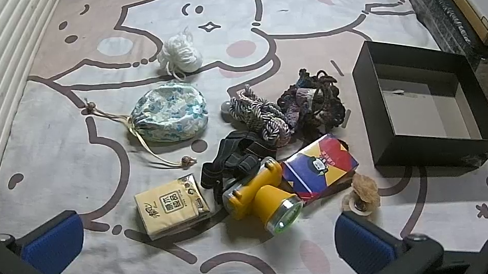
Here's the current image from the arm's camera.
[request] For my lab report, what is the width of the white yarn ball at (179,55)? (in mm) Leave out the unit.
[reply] 57
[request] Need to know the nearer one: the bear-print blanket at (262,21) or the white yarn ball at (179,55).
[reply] white yarn ball
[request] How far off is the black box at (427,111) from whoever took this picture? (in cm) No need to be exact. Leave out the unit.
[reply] 53
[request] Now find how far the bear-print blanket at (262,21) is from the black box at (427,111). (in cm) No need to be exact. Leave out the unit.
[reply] 32
